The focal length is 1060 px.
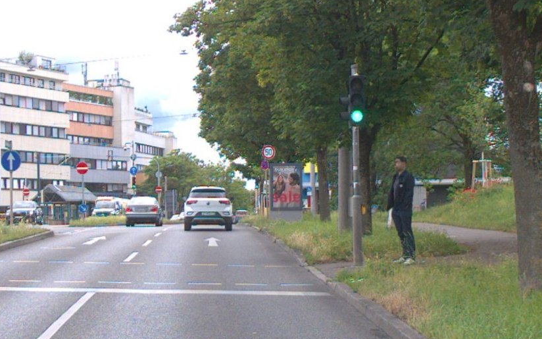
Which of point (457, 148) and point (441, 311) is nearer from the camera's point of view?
point (441, 311)

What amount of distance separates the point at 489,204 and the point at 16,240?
660 inches

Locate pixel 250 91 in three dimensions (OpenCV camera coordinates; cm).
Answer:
(-65, -235, 3367)

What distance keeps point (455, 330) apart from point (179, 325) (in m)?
3.36

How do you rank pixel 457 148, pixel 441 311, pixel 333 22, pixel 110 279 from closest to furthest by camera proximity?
pixel 441 311 → pixel 110 279 → pixel 333 22 → pixel 457 148

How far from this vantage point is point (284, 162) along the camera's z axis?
57.1 meters

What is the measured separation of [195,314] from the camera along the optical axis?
1220 centimetres

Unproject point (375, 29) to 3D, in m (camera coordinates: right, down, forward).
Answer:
(2.17, -2.76, 22.38)

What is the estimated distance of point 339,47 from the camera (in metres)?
24.5

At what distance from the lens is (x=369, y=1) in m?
22.9

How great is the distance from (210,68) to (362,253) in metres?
18.4

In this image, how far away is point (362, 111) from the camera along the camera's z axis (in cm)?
2297

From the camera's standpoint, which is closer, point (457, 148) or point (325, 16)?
point (325, 16)

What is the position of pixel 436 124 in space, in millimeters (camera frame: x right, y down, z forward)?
(8258, -2165, 54185)

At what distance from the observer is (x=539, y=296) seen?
1034cm

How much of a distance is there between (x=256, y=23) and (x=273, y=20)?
0.37 m

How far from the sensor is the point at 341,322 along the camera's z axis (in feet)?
38.0

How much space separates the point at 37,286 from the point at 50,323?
4.43 metres

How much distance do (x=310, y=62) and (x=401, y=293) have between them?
1283cm

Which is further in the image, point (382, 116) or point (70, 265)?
point (382, 116)

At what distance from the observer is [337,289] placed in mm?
15464

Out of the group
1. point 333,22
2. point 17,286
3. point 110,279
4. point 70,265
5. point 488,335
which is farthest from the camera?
point 333,22

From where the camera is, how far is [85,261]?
20682mm
